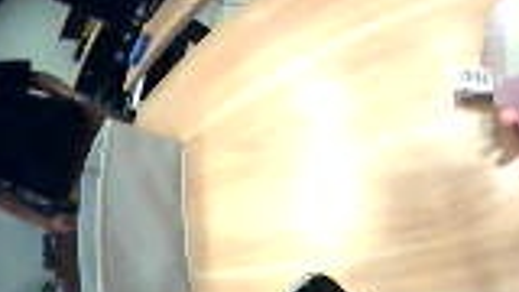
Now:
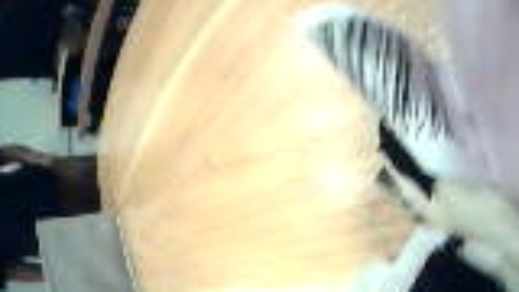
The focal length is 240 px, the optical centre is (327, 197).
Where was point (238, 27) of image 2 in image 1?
[404, 27]
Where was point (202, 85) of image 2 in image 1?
[373, 45]
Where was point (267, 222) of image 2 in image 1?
[418, 98]
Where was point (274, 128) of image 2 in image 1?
[427, 65]
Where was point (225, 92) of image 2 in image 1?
[394, 50]
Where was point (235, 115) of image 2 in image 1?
[401, 59]
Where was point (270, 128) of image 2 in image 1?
[425, 65]
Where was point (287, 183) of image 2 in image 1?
[432, 83]
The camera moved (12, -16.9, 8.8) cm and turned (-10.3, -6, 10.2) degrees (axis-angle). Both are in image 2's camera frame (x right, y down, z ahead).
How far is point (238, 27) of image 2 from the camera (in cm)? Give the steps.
Same point in image 1: (404, 27)
Lens distortion: too large to triangulate
Depth: about 10.5 cm
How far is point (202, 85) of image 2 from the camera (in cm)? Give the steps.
Same point in image 1: (373, 45)
Lens distortion: too large to triangulate
Depth: about 12.9 cm
